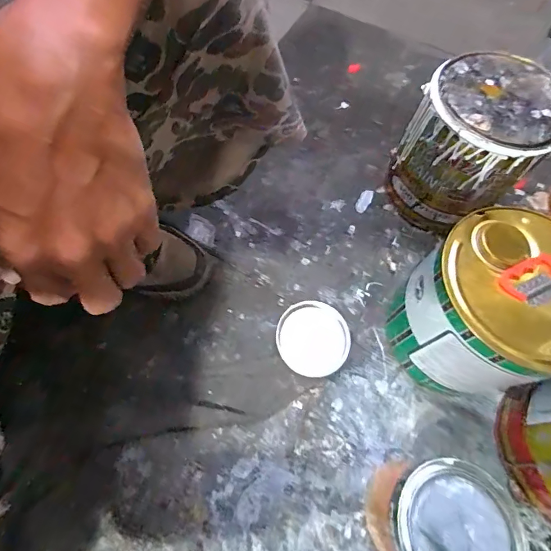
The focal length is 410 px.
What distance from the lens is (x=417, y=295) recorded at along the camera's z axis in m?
0.481

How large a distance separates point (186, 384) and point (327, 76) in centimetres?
59.2

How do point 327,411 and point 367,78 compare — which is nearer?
point 327,411

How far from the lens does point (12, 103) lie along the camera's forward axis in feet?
0.513

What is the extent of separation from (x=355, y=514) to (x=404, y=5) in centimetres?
103.6

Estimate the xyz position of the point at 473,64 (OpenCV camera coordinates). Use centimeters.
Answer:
(25.1, -27.0, 49.3)

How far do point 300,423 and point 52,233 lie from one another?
1.430ft

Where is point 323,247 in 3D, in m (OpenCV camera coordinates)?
(0.072, -0.049, 0.625)

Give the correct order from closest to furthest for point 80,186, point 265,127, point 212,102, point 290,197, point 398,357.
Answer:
point 80,186, point 212,102, point 265,127, point 398,357, point 290,197

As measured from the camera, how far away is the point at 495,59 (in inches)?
19.65

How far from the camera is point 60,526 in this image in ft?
1.652

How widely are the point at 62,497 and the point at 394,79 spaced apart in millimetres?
822

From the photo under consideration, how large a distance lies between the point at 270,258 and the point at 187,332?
0.515 ft

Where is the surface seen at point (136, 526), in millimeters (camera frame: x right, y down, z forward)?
(-155, 266, 509)

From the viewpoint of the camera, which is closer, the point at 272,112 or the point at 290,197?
the point at 272,112

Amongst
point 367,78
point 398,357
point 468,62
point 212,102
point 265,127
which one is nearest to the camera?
point 212,102

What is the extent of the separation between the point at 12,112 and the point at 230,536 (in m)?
0.501

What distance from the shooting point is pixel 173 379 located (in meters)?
0.561

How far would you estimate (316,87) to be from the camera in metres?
0.726

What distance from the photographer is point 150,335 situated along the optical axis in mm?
576

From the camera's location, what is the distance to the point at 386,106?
0.730 metres

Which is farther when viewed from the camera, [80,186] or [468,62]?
[468,62]

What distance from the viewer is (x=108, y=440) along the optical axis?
53.1 centimetres
